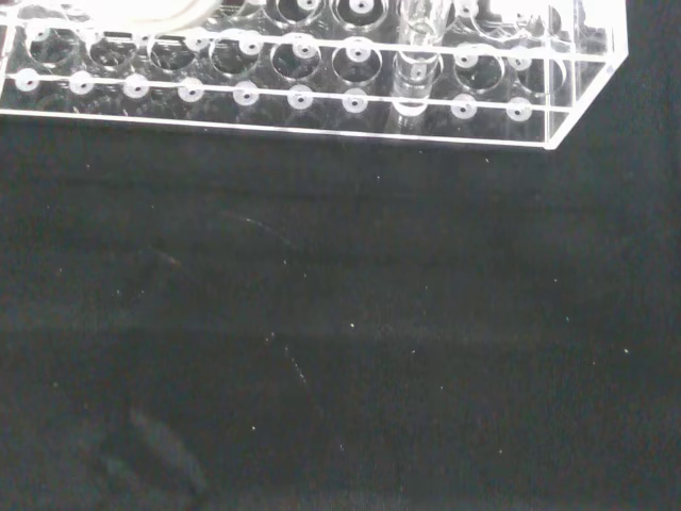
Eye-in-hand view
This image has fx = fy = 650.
(1) Where in the image can you see the rack? Answer "null" if you can't see it.
Solution: (318, 76)
(2) Determine whether the spot at (478, 461) is positioned at a distance of less than 10 centimetres from the camera. Write 1 for yes and 0 for no.
Solution: 0
(3) Give me the range from the camera to the spot at (85, 324). I need it in centimeters. A rough figure will do. Spell it out.
Solution: Twenty-six centimetres.
